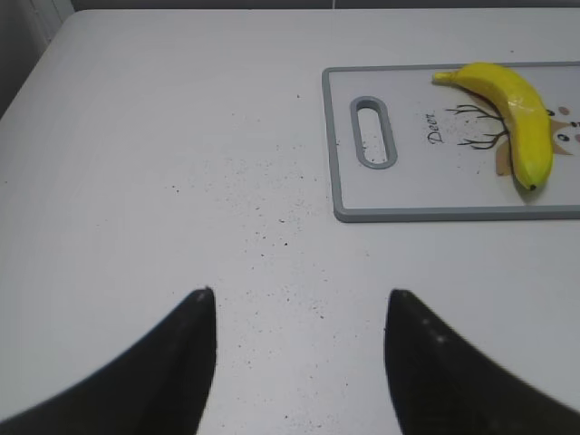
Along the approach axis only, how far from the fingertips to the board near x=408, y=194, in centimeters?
29.3
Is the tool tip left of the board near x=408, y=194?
Yes.
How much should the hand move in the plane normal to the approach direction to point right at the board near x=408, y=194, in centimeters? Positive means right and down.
(10.4, 6.5)
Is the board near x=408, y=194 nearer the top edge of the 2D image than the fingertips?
Yes.
